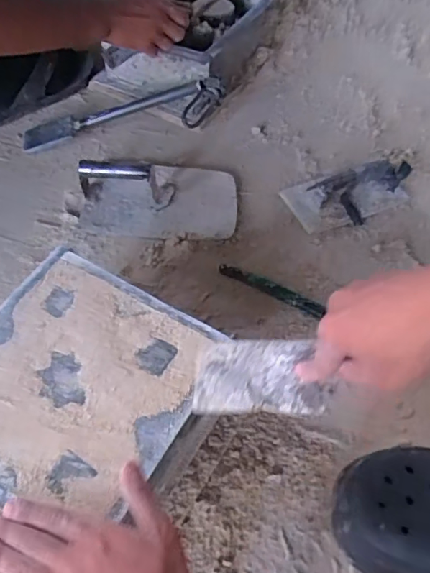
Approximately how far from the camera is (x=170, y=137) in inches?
33.53

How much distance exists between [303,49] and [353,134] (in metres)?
0.244

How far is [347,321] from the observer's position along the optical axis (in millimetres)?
370

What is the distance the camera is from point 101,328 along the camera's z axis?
514mm

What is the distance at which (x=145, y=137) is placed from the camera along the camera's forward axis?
850mm

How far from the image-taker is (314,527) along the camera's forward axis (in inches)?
21.17

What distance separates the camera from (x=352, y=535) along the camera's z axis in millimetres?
477

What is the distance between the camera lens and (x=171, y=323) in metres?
0.515

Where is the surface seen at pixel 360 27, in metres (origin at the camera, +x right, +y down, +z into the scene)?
(0.297, -0.530, 1.053)

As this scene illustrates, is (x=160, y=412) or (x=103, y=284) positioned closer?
(x=160, y=412)

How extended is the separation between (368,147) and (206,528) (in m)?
0.628

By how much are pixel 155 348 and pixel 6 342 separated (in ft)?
0.481

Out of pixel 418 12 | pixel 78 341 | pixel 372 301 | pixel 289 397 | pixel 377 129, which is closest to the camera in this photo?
pixel 372 301

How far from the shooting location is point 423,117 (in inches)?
36.03

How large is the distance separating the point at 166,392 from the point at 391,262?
0.412 meters

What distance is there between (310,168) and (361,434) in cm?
41.3

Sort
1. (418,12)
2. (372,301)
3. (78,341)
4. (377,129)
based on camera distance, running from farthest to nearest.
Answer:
1. (418,12)
2. (377,129)
3. (78,341)
4. (372,301)

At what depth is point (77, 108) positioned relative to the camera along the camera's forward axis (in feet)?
2.983

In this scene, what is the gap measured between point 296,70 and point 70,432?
0.783 metres

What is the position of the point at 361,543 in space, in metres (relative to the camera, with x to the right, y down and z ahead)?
(0.124, 0.218, 0.477)

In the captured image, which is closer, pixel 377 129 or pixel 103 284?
pixel 103 284

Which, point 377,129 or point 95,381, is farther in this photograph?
point 377,129

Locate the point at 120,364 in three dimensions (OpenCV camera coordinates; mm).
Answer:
(-89, 72, 493)
